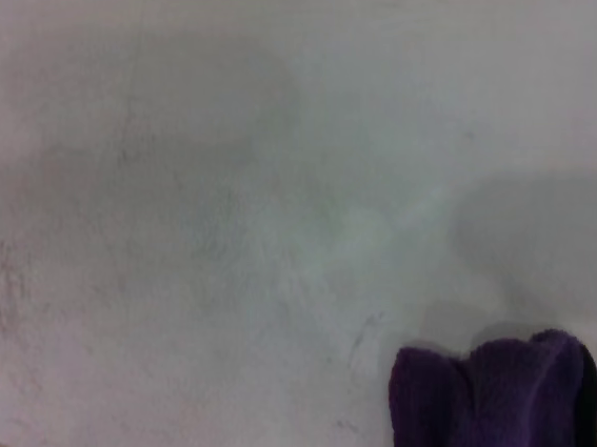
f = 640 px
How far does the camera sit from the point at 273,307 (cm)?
24.9 cm.
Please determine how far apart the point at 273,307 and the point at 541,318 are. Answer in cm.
10.7 cm.
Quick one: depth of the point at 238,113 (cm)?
26.1 cm.
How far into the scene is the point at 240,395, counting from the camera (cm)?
24.1 cm.
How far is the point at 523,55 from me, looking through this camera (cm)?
27.3 cm.
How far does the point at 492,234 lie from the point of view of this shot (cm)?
26.1 cm.
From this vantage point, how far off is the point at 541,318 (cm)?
25.3 cm.
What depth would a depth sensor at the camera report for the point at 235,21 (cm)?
26.6 cm.
